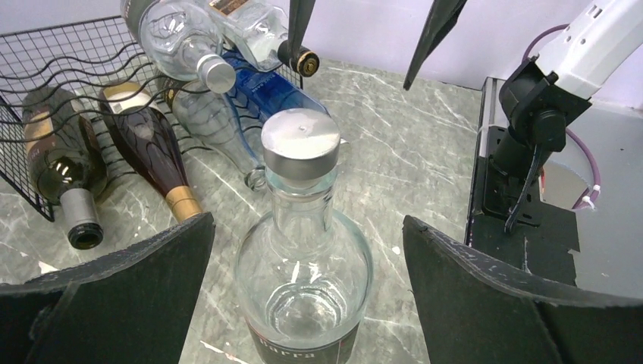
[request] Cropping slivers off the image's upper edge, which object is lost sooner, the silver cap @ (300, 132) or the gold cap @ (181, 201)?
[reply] the silver cap
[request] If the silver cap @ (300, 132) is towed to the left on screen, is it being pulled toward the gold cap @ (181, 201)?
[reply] yes
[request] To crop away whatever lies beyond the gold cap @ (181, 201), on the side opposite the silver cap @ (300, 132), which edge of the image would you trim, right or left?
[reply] left
